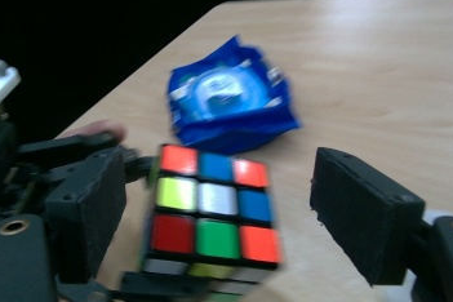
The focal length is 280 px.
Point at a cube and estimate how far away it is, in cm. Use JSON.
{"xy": [213, 211], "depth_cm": 12.4}
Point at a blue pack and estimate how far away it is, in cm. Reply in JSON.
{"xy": [230, 102], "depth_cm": 31.5}
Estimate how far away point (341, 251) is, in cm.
19.6
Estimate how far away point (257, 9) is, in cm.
53.3
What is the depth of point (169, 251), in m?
0.11
